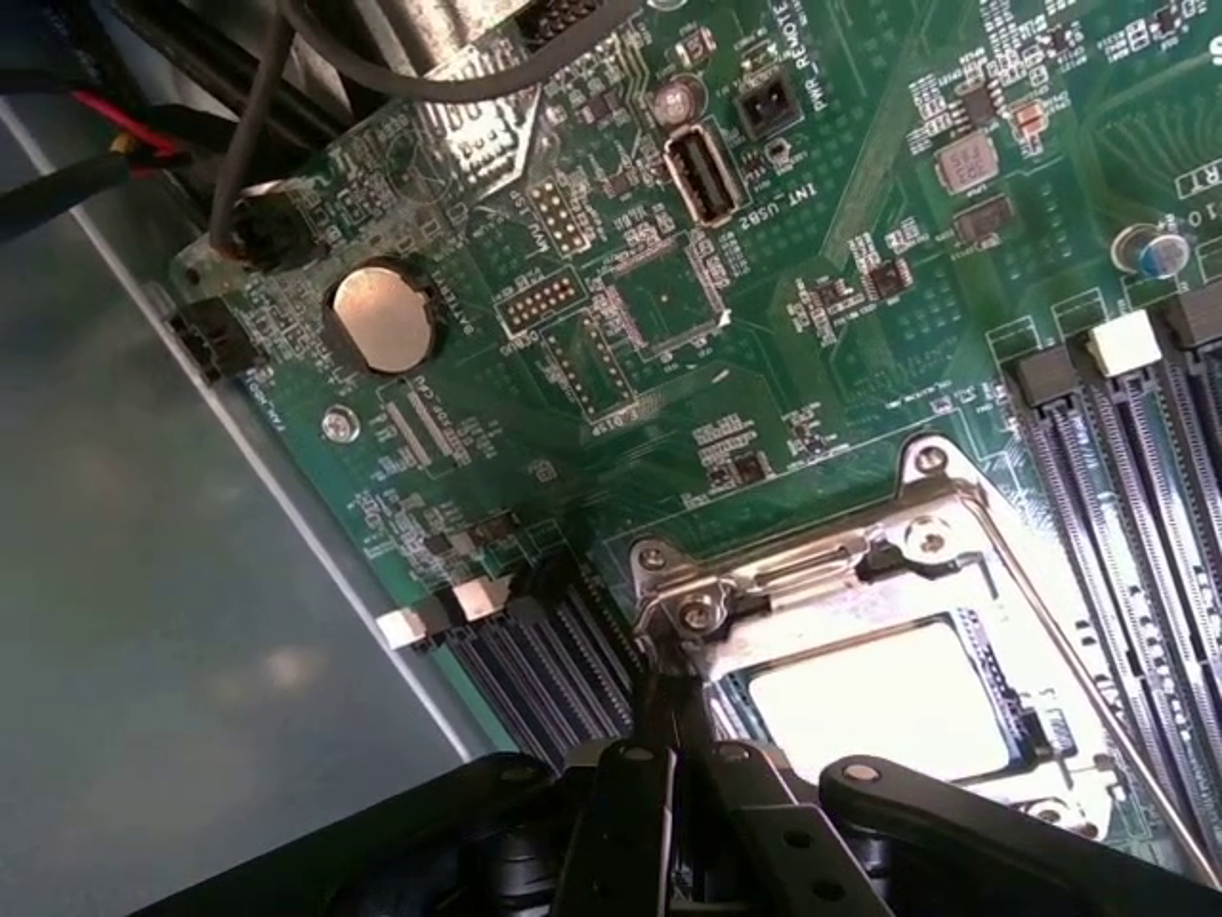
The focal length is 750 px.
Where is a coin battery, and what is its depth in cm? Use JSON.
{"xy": [380, 316], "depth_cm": 13.9}
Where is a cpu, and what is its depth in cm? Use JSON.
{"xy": [890, 698], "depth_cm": 14.7}
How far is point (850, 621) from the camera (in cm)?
14.3
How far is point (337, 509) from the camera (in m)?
0.167
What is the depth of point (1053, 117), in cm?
10.8
